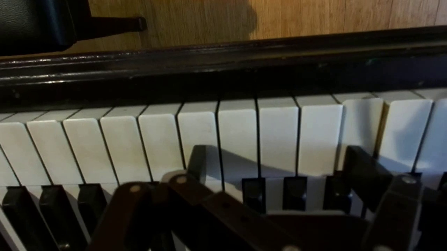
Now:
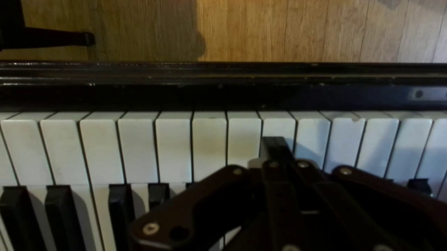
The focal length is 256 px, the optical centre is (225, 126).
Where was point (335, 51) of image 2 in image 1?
[405, 12]
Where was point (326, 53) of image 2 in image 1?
[394, 16]
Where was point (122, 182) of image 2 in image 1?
[255, 173]
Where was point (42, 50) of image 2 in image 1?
[99, 39]
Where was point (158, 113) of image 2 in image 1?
[290, 97]
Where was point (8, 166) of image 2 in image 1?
[142, 160]
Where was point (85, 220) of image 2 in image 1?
hidden
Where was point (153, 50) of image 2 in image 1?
[203, 29]
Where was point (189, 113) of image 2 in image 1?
[328, 96]
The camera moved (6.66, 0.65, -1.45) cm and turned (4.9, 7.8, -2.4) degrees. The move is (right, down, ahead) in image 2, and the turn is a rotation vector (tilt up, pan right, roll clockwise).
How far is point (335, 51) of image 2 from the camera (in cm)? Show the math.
Same point in image 1: (405, 12)
Lens distortion: small
Corrected for the turn = (405, 12) rotated by (-4.9, -7.8, 2.4) degrees = (356, 51)
Disparity in x = 356 - 335 = 21 px
Pixels from centre = 356 - 225 = 131 px
Depth = (focal length * move right - pixels from centre * move ahead) / disparity = (256 * 6.66 - 131 * (-1.45)) / 21 = (1704.96 - (-189.95)) / 21 = 1894.91 / 21 = 90.2 cm
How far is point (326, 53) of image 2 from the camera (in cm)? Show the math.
Same point in image 1: (394, 16)
Lens distortion: small
Corrected for the turn = (394, 16) rotated by (-4.9, -7.8, 2.4) degrees = (347, 54)
Disparity in x = 347 - 326 = 21 px
Pixels from centre = 347 - 225 = 122 px
Depth = (focal length * move right - pixels from centre * move ahead) / disparity = (256 * 6.66 - 122 * (-1.45)) / 21 = (1704.96 - (-176.9)) / 21 = 1881.86 / 21 = 89.6 cm
